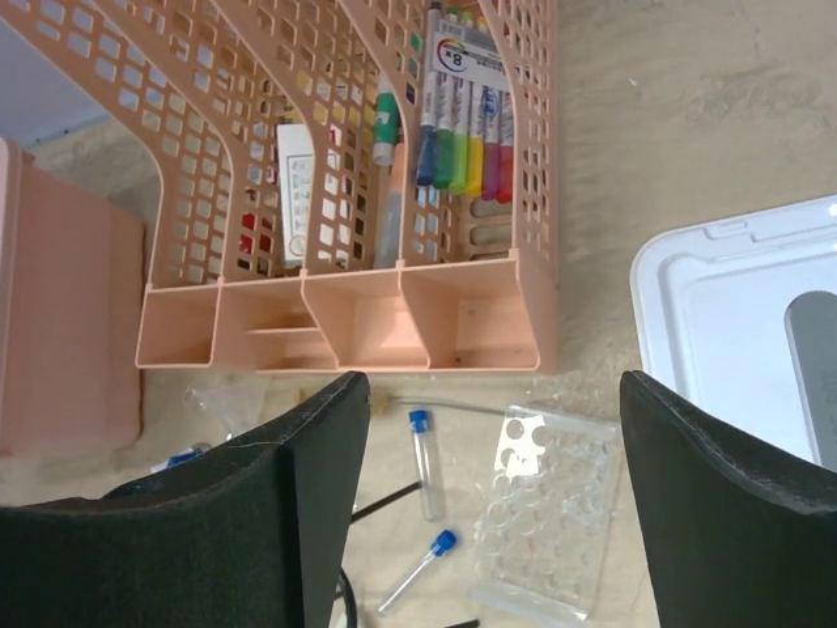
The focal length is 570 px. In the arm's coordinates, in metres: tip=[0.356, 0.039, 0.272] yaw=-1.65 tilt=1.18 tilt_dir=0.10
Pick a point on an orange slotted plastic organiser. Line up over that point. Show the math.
Orange slotted plastic organiser: pixel (194, 68)
Going straight down, the gripper lands at: (647, 433)
Offset right in the picture ≈ -0.286 m
Offset up in the picture ≈ 0.261 m
Picture right, in the arm's axes = (cos(yaw), sin(yaw)) = (cos(-1.65), sin(-1.65)) = (-0.079, -0.997)
Picture up, in the arm's axes = (-sin(yaw), cos(yaw)) = (0.997, -0.079)
Move = offset right × picture right + offset up × picture up = -0.286 × (-0.079, -0.997) + 0.261 × (0.997, -0.079) = (0.283, 0.265) m
Goal = tip + move = (0.356, 0.039) + (0.283, 0.265) = (0.639, 0.304) m
Length of the move = √(0.283² + 0.265²) = 0.388 m
Lined up before moving (within 0.02 m)? 0.388 ≥ 0.02, so no
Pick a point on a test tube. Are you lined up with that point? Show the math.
Test tube: pixel (417, 418)
Going straight down, the gripper lands at: (647, 433)
Offset right in the picture ≈ -0.171 m
Offset up in the picture ≈ 0.015 m
Picture right, in the arm's axes = (cos(yaw), sin(yaw)) = (cos(-1.65), sin(-1.65)) = (-0.079, -0.997)
Picture up, in the arm's axes = (-sin(yaw), cos(yaw)) = (0.997, -0.079)
Move = offset right × picture right + offset up × picture up = -0.171 × (-0.079, -0.997) + 0.015 × (0.997, -0.079) = (0.028, 0.169) m
Goal = tip + move = (0.356, 0.039) + (0.028, 0.169) = (0.384, 0.208) m
Length of the move = √(0.028² + 0.169²) = 0.171 m
Lined up (within 0.02 m)? 0.171 ≥ 0.02, so no
